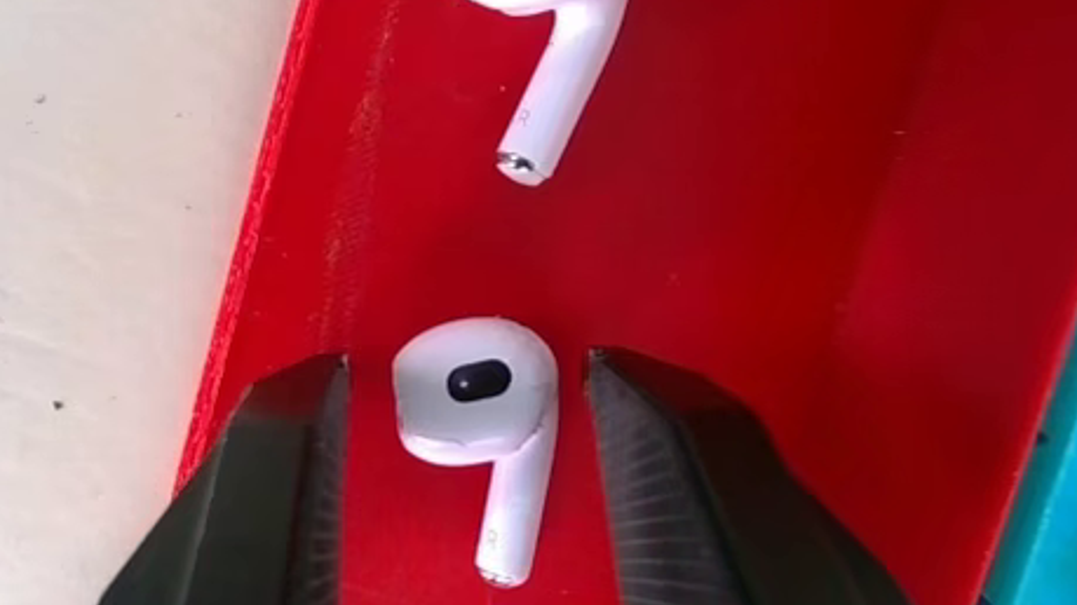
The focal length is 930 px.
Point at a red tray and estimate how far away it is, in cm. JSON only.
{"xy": [836, 188], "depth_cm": 11.8}
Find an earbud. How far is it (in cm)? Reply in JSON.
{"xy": [475, 378], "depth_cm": 10.5}
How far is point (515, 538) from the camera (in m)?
0.113
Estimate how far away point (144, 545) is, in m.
0.069
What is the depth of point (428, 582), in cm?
11.7
